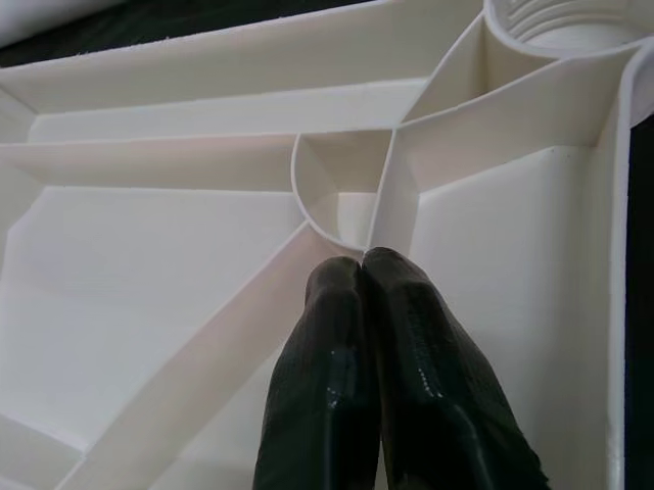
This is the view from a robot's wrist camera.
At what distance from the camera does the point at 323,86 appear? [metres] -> 0.179 m.
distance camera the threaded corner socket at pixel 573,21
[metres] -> 0.136 m.
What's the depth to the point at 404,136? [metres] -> 0.124 m.
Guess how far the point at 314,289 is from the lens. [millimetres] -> 80 mm.
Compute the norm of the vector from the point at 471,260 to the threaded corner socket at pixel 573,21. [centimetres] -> 8.8 cm.
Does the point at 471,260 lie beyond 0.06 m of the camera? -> Yes.
